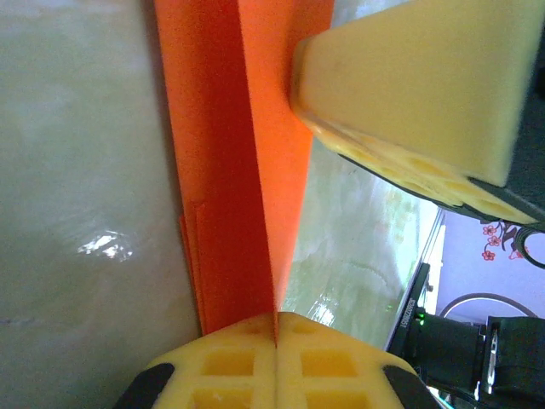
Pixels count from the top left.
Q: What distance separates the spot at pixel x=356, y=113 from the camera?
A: 0.063 metres
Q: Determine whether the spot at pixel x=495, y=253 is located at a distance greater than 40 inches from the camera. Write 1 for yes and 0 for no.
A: 0
